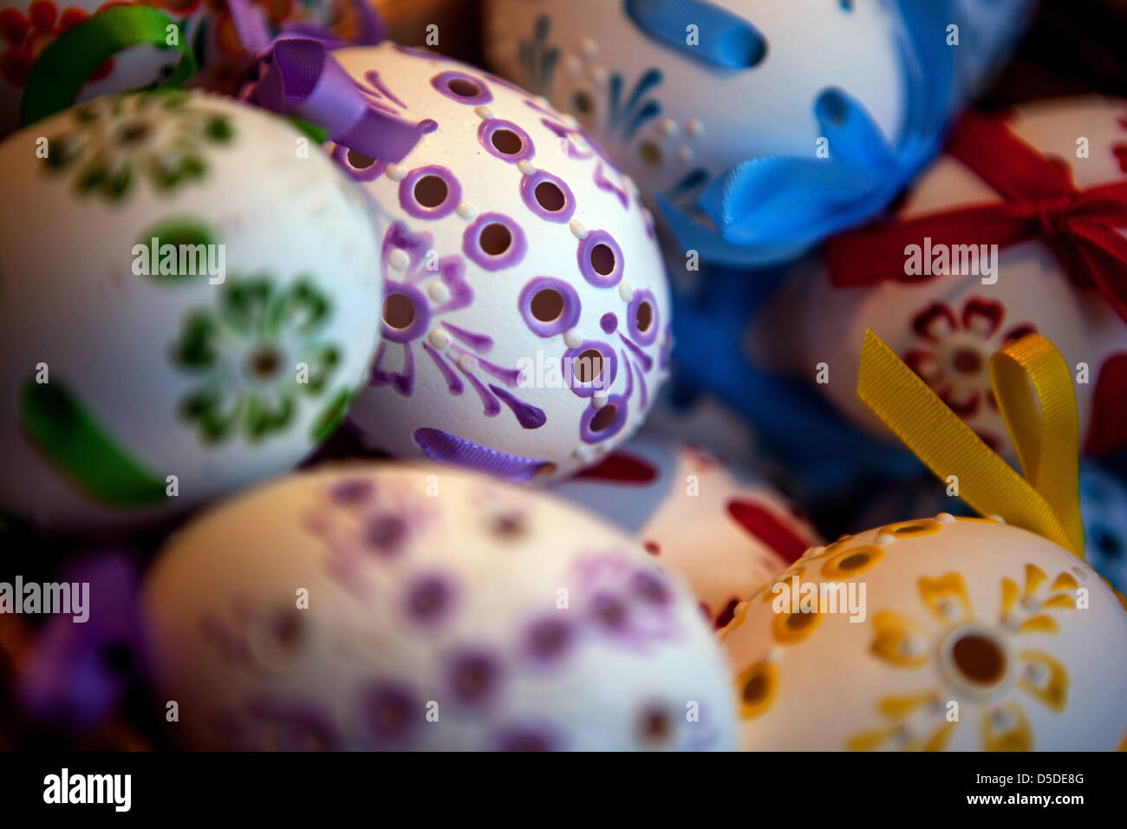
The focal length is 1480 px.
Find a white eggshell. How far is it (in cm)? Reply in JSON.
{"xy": [427, 622], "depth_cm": 12.6}
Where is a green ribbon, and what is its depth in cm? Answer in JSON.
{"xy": [96, 51], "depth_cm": 15.8}
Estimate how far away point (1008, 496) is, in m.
0.17
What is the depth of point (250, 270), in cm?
13.4
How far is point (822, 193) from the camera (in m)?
0.19
